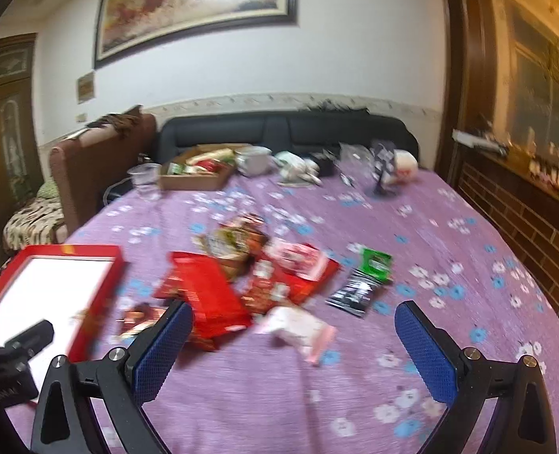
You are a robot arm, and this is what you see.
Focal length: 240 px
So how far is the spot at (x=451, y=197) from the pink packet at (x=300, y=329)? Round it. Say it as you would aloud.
sixty-one centimetres

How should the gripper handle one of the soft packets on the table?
Grip it gently to avoid crushing it

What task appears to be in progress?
Possibly picking up or sorting packets

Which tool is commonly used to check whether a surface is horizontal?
A spirit level

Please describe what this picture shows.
A robot gripper with two blue-padded fingers is positioned over a table with a purple floral tablecloth, on which lie assorted colourful packets, a red-rimmed white tray and various household items.

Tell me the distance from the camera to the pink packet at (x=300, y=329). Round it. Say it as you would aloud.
twenty-five centimetres

